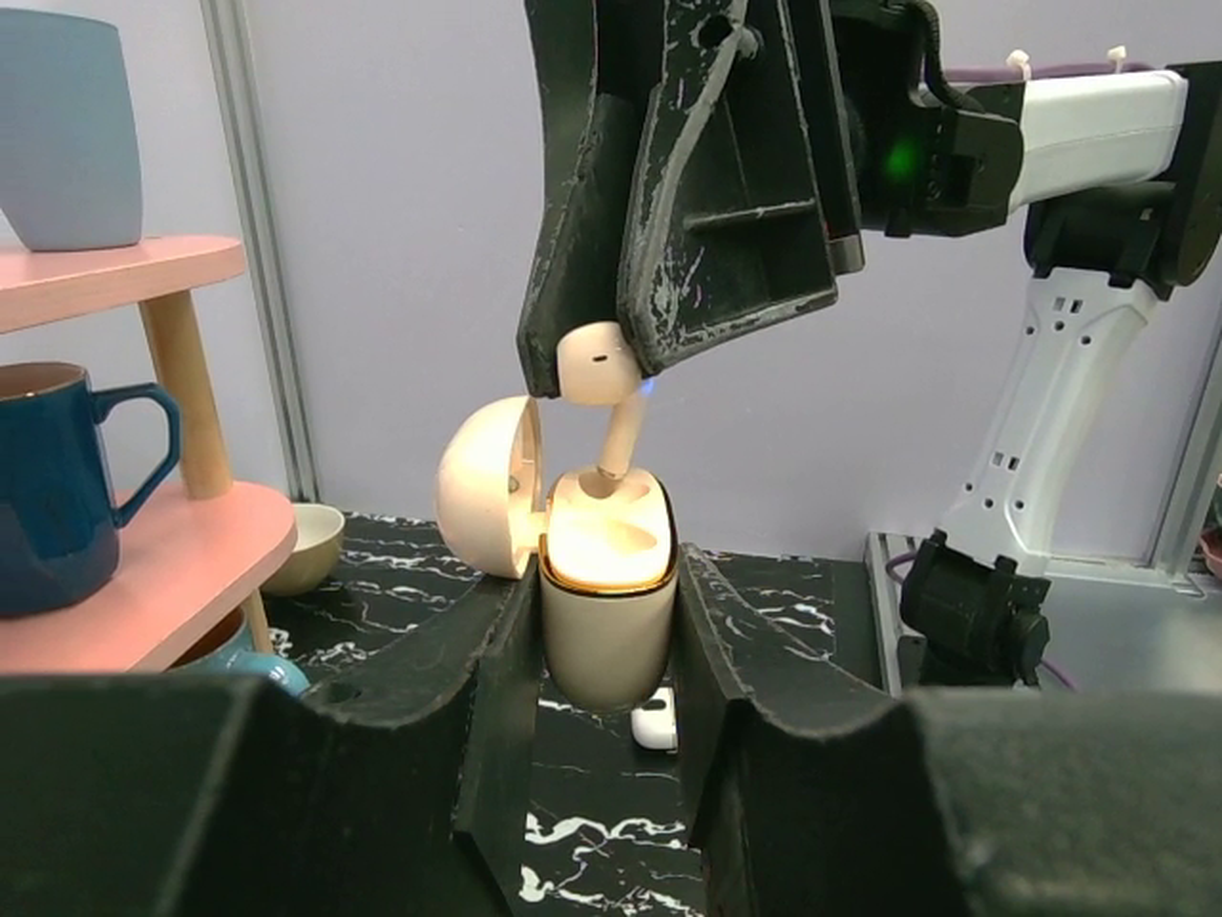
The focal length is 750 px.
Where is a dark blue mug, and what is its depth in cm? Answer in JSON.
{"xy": [58, 501], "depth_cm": 35.1}
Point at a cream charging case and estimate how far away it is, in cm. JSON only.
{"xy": [608, 598], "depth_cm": 11.1}
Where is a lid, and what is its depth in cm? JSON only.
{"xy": [489, 486], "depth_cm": 11.2}
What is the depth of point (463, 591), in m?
0.752
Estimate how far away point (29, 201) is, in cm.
36.4
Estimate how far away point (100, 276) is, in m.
0.304
